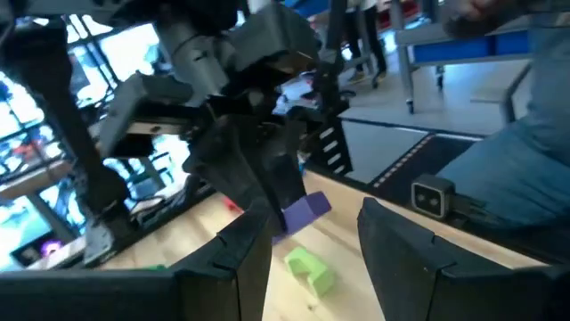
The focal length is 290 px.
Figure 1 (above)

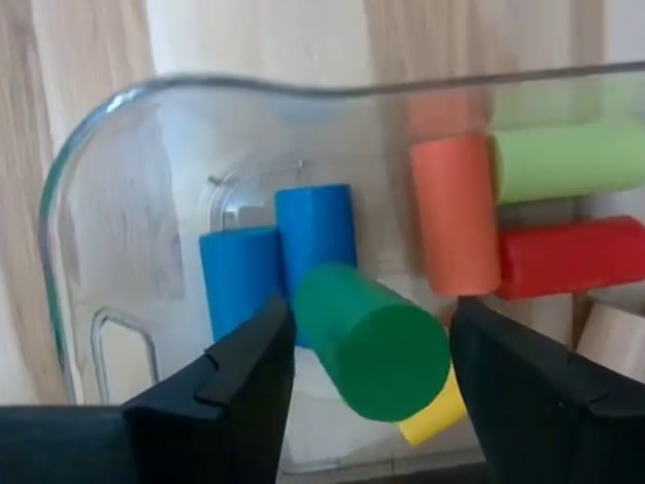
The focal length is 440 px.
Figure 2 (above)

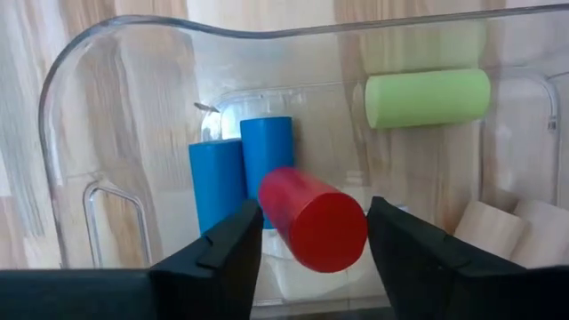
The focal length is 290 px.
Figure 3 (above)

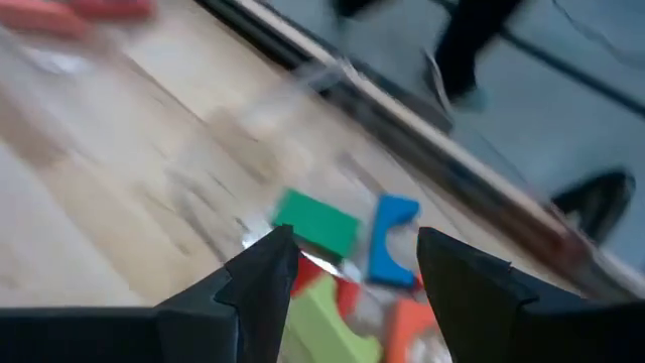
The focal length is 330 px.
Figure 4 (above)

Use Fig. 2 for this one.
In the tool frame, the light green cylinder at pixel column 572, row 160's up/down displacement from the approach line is 27mm up.
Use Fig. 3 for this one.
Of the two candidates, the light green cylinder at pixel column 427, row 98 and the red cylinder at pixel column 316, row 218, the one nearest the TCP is the red cylinder.
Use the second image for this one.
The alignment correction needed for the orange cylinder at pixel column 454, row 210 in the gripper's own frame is 38mm right and 9mm up.
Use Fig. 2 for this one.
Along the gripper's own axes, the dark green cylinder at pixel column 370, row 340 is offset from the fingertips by 1mm left, 1mm down and 7mm back.
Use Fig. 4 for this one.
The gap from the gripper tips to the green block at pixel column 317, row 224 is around 121mm.
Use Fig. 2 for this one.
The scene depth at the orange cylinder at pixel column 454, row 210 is 170mm.
